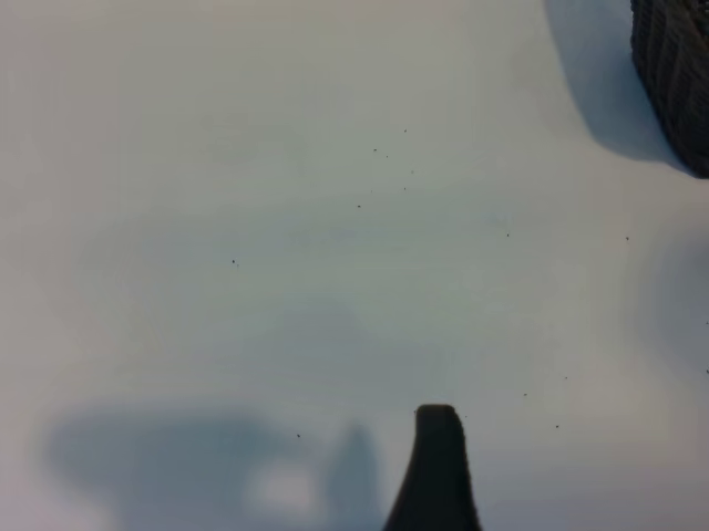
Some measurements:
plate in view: No.
depth to the spot at 318,79: 45.1 cm.
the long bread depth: Not visible.
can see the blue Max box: No.
